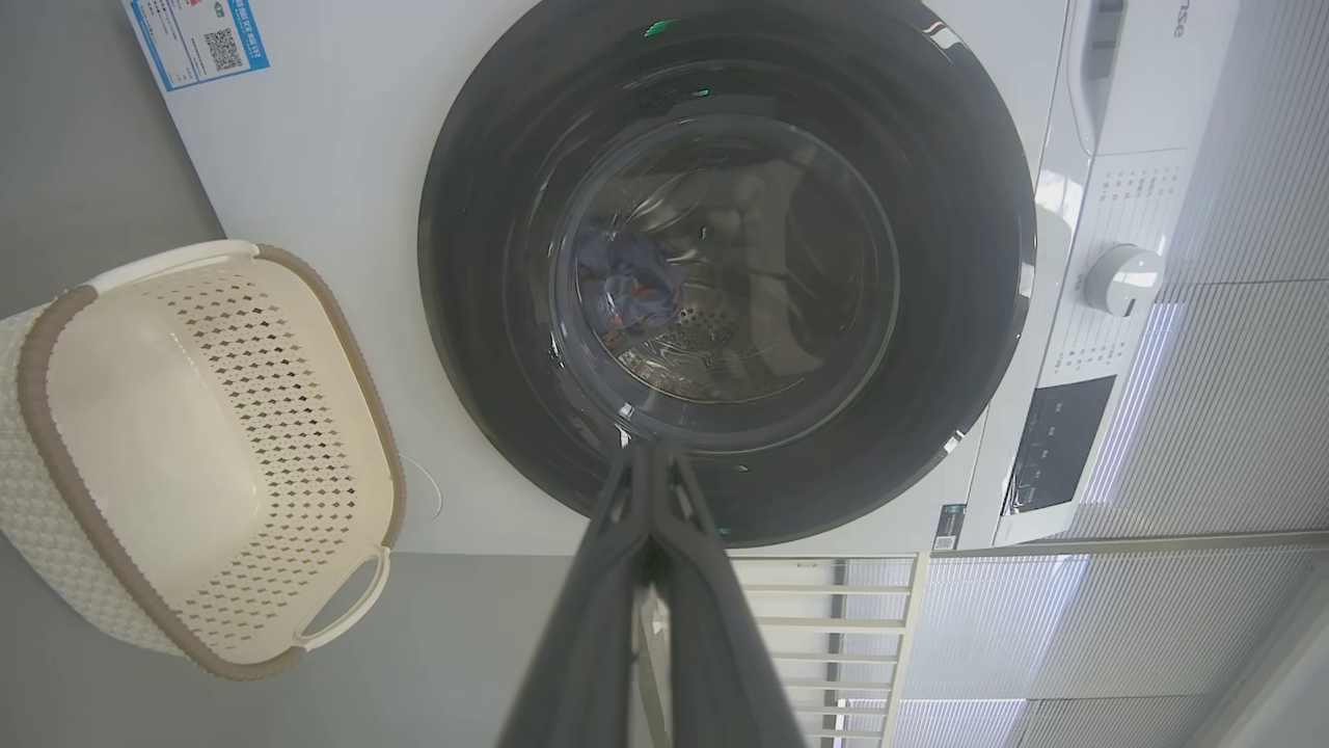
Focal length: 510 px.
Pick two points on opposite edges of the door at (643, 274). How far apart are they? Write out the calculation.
Real size: about 44.0 cm
Edges: (421, 274), (1019, 274)
Apparent size = 1019 - 421 = 598 px
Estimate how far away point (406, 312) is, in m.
0.453
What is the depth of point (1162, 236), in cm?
36.3
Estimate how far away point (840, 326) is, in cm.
43.3
